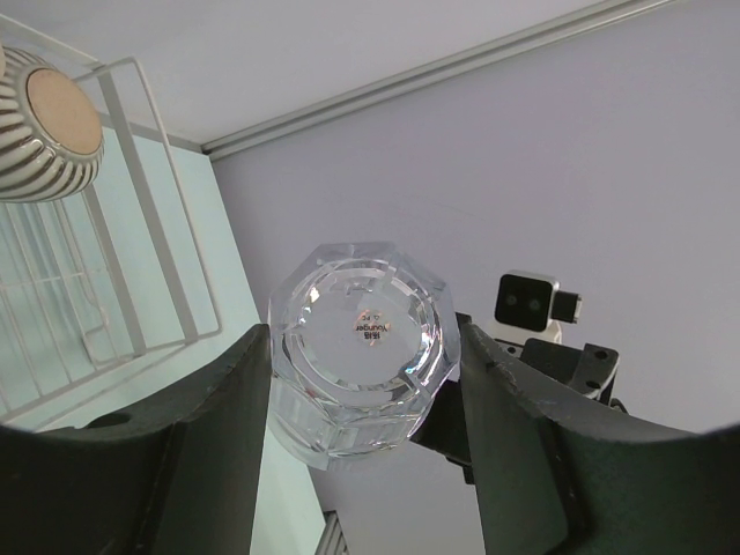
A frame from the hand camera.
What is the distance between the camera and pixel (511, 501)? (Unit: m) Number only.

0.086

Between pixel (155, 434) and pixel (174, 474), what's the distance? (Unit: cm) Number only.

0.8

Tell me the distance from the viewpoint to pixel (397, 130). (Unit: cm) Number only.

77.8

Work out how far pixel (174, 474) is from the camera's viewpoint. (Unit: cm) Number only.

6.6

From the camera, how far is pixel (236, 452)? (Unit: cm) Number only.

9.4

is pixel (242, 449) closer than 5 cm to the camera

No.

